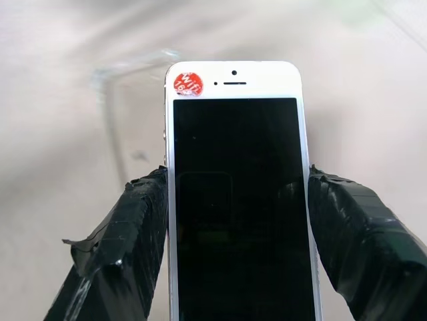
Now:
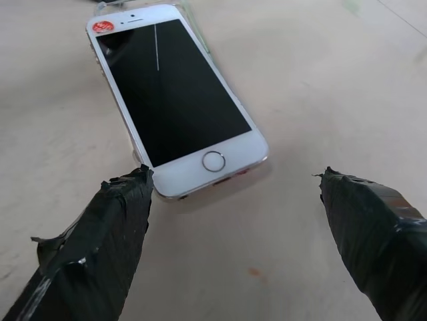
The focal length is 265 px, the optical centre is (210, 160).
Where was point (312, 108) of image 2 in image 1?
hidden
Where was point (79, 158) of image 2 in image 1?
hidden
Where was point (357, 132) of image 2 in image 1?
hidden
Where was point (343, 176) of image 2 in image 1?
on the gripper
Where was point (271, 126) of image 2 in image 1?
hidden
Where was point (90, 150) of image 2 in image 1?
hidden
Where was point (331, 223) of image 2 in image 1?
on the gripper
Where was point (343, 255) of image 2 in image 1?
on the gripper
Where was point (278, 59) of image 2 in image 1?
hidden
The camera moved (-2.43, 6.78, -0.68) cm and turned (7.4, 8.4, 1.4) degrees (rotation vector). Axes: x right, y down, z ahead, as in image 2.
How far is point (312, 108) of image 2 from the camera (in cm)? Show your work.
In image 1: hidden, so can't triangulate
Depth by eye ≈ 15.8 cm
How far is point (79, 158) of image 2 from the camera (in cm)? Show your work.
In image 1: hidden, so can't triangulate
Depth by eye ≈ 12.8 cm
